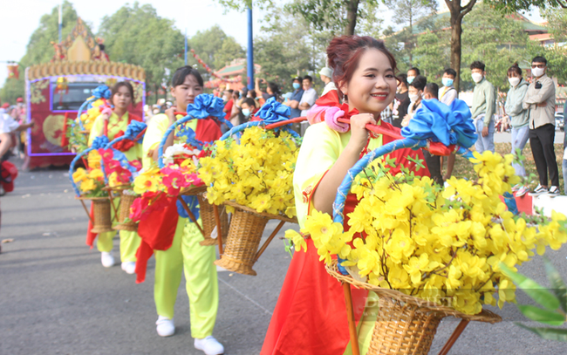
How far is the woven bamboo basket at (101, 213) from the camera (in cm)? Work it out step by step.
Edges: (98, 197), (102, 232)
Physical size: about 36.3 cm
Size in the image = sqrt((102 - 98)^2 + (232 - 197)^2) = 35 px
Focal length: about 510 px
Depth = focal length * physical size / size in the image = 510 * 36.3 / 35 = 528.9 cm
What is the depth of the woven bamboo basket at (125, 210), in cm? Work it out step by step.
Edges: (126, 190), (117, 229)
Physical size: about 33.8 cm
Size in the image = sqrt((126 - 117)^2 + (229 - 190)^2) = 40 px
Depth = focal length * physical size / size in the image = 510 * 33.8 / 40 = 430.9 cm
